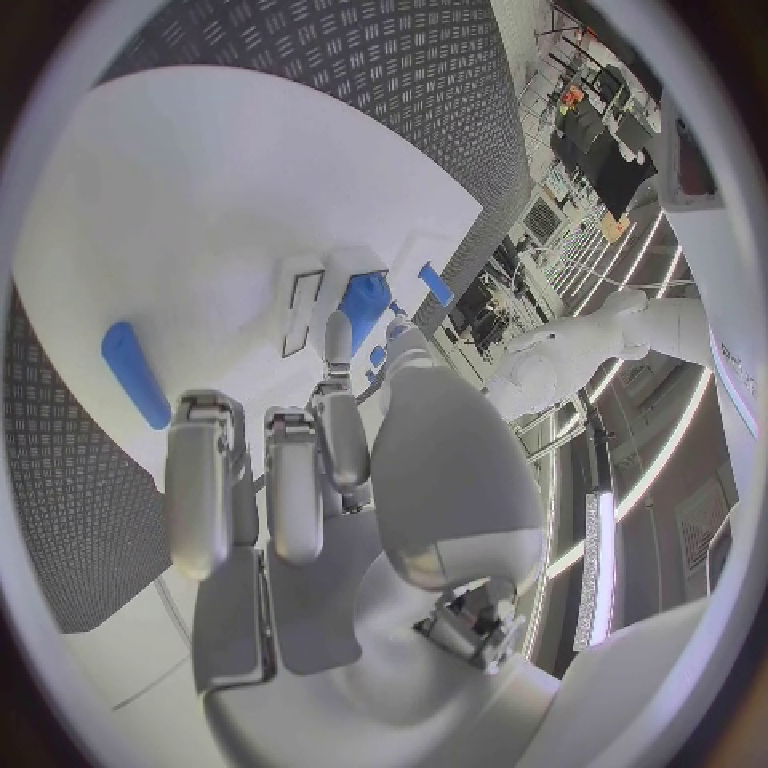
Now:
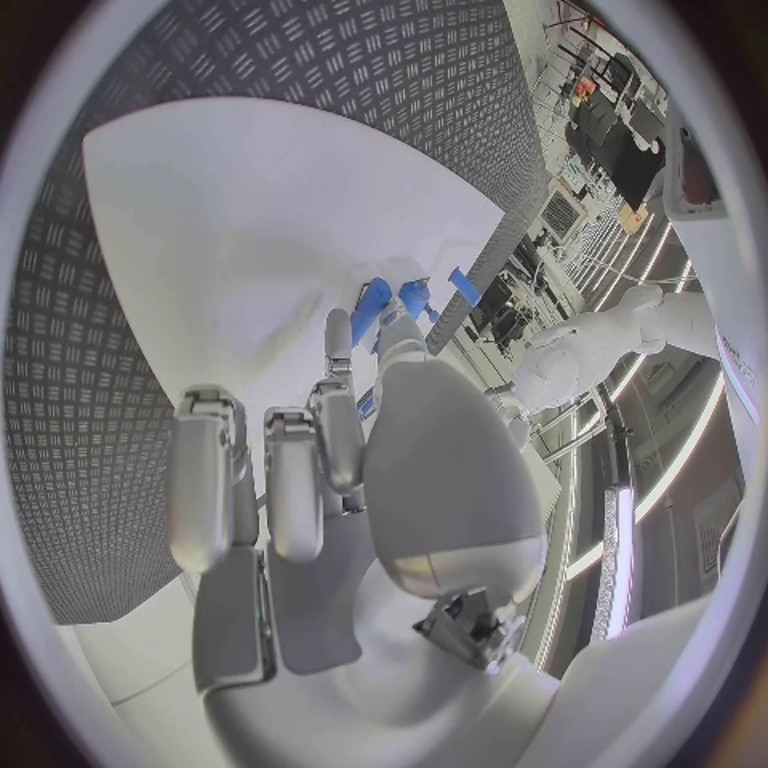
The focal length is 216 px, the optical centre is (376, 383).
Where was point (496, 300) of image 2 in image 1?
[476, 302]
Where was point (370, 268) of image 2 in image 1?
[315, 257]
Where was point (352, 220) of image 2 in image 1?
[285, 198]
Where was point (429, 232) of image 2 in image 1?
[392, 219]
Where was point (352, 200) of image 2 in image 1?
[282, 174]
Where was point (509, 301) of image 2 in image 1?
[489, 304]
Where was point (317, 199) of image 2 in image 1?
[234, 173]
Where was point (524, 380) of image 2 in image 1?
[497, 385]
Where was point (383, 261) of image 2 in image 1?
[333, 250]
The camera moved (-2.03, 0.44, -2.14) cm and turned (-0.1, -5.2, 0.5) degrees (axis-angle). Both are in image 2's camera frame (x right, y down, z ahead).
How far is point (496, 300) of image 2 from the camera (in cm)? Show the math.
Match in image 1: (476, 302)
Lens distortion: too large to triangulate
Estimated depth ≈ 152.2 cm
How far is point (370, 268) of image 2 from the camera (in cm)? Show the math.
Match in image 1: (315, 257)
Lens distortion: too large to triangulate
Estimated depth ≈ 13.5 cm
